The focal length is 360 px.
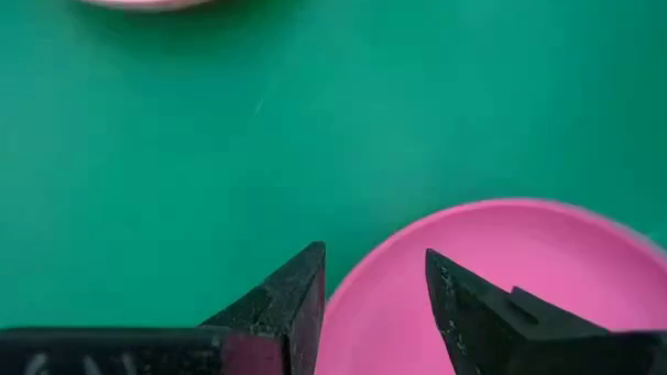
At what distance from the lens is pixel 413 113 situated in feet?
0.650

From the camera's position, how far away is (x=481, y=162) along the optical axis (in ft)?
0.632

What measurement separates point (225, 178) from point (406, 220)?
3.91 inches

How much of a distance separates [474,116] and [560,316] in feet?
0.511

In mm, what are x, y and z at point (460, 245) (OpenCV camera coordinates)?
(65, 30, 182)

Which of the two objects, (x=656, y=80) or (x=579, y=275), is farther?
(x=656, y=80)

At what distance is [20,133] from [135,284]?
0.110 m

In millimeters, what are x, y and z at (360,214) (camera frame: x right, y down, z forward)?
(14, 15, 188)

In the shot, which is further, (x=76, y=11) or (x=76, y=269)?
(x=76, y=11)

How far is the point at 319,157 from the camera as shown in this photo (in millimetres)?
194

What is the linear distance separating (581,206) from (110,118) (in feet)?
0.862

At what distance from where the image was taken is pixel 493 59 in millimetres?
204

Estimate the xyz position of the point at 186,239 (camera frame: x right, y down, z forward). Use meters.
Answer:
(-0.077, 0.027, 0.188)

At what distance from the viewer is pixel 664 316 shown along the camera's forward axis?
6.60 inches

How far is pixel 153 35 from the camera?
0.210 meters

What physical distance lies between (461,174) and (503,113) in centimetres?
4.3

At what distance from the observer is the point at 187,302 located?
0.597ft

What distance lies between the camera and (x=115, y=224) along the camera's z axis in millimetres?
189

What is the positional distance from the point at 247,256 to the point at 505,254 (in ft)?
0.437

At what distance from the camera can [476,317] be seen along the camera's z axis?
0.072 m
